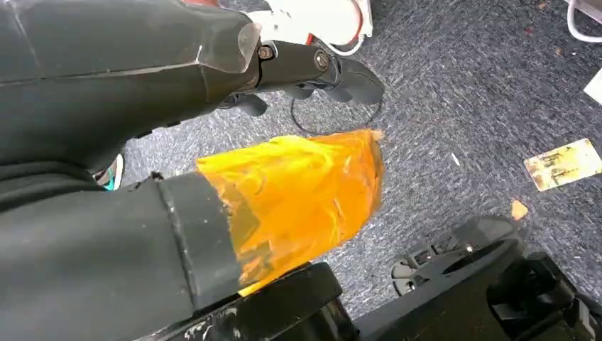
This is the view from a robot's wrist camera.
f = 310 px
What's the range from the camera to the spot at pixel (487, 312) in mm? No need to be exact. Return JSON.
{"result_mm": 145}
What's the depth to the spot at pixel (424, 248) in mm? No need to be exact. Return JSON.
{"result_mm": 595}
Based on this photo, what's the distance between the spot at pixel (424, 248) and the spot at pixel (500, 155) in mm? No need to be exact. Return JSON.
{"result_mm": 219}
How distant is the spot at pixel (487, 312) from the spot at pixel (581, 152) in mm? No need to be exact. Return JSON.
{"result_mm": 491}
